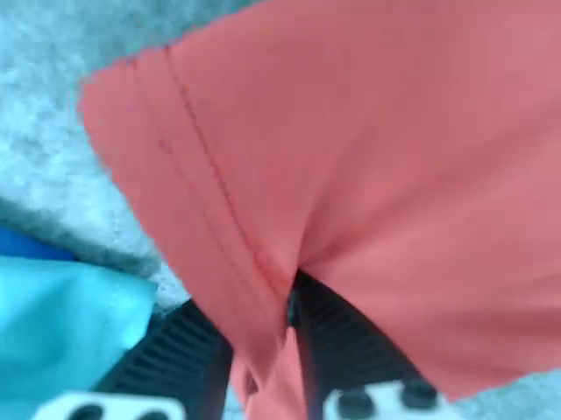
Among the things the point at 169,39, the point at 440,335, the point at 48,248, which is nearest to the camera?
the point at 169,39

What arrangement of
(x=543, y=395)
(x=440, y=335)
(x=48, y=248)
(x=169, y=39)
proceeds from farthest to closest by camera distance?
(x=543, y=395), (x=440, y=335), (x=48, y=248), (x=169, y=39)

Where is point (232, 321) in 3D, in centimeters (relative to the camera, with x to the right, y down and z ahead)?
(-1.3, 3.0, 10.8)

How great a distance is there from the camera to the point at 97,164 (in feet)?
0.287

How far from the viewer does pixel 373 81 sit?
0.082m

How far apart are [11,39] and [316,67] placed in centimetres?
5.7

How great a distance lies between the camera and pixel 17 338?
0.290 feet

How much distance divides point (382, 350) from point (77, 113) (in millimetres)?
84

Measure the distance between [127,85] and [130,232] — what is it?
0.125 ft

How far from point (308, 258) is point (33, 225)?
0.070 metres

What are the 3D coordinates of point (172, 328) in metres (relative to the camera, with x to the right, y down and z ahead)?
(-0.027, 0.029, 0.099)

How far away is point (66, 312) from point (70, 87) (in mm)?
53

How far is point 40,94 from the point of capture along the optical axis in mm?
79

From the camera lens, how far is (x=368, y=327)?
0.098 metres

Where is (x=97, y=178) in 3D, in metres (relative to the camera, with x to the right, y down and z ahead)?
(-0.041, -0.007, 0.090)

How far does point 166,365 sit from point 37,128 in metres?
0.057

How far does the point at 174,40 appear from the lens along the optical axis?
75mm

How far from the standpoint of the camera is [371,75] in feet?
0.266

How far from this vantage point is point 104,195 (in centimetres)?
9.2

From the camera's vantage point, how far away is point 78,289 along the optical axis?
96mm

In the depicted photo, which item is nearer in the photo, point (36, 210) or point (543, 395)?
point (36, 210)

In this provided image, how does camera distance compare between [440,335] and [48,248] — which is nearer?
[48,248]
